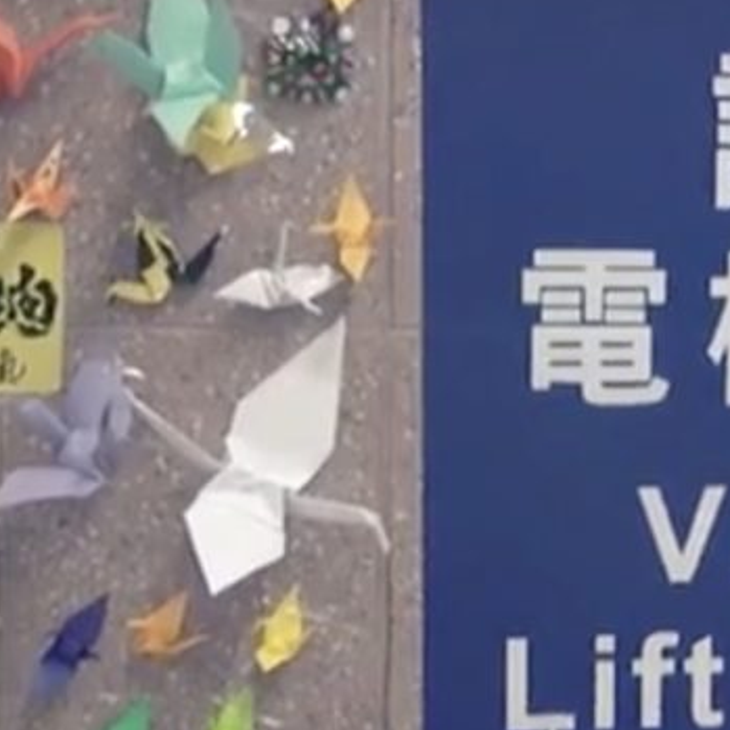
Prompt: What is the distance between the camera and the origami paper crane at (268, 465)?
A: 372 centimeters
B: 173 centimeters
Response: B

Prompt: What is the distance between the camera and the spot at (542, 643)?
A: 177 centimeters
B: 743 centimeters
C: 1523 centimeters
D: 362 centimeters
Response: A

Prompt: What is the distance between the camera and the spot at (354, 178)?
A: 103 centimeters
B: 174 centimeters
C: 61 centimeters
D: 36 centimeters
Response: B

